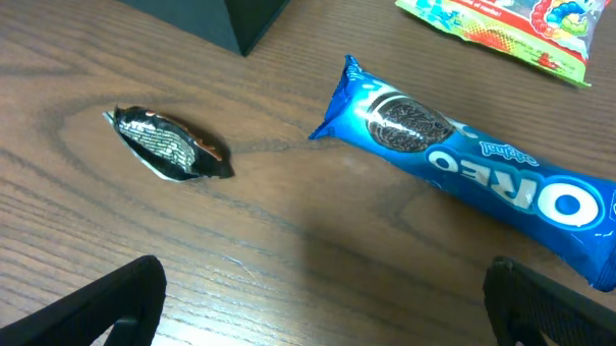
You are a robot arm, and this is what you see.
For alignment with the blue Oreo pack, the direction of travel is right.
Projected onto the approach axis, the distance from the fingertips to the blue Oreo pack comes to 6.6 cm.
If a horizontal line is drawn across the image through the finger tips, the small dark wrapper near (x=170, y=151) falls above it.
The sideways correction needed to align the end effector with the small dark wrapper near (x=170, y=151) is 8.9 cm left.
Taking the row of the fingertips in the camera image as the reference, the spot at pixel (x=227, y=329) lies below it.
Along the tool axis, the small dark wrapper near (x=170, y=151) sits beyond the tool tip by 10.3 cm.
